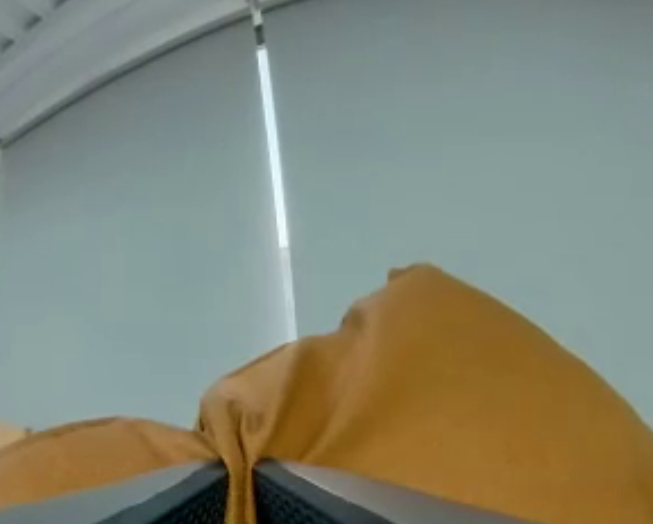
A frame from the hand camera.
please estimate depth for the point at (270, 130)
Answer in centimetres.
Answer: Roughly 105 cm.
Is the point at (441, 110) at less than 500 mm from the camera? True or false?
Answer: False.
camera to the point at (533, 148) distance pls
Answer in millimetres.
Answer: Roughly 885 mm.
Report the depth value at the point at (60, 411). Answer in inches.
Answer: Roughly 38 in.
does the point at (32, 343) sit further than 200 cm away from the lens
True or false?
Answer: False.
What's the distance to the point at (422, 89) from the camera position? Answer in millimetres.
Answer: Roughly 978 mm.
